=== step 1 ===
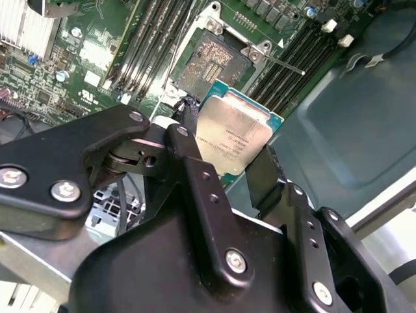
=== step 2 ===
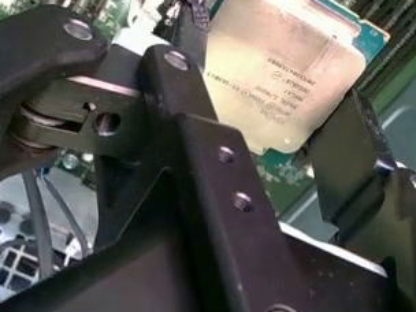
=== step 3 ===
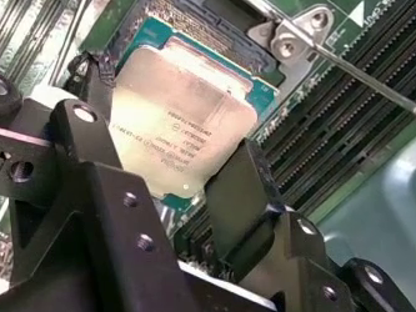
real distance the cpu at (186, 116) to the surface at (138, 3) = 4.2 cm
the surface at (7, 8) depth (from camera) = 15.4 cm
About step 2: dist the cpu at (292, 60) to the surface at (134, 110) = 5.5 cm
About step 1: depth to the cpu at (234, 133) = 14.8 cm
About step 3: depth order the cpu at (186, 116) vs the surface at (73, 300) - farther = the cpu at (186, 116)
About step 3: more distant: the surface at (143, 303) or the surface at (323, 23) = the surface at (323, 23)
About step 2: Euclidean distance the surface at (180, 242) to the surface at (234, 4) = 7.7 cm
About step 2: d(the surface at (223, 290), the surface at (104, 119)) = 5.4 cm
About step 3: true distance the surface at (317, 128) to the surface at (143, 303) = 13.7 cm
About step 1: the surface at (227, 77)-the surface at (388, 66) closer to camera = the surface at (388, 66)
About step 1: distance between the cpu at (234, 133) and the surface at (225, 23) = 12.6 cm
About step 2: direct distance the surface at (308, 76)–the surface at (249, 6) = 2.6 cm
